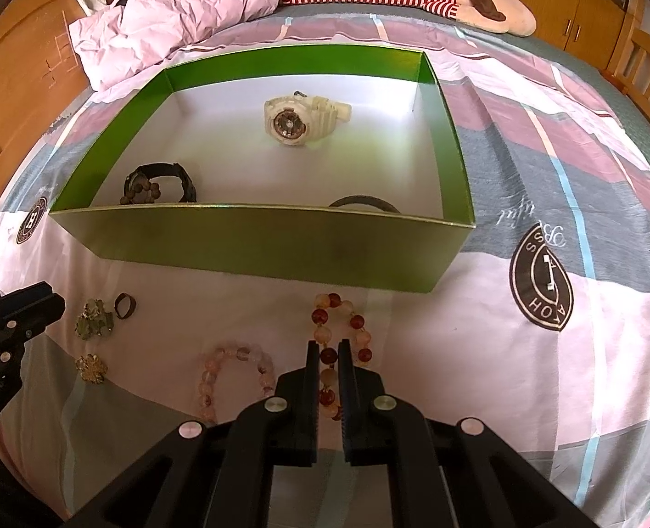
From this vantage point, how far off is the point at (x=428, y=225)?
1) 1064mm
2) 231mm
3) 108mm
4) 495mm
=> 3) 108mm
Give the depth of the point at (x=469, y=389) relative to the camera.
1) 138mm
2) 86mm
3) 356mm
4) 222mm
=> 1) 138mm
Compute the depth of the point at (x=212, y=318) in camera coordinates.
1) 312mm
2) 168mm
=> 2) 168mm
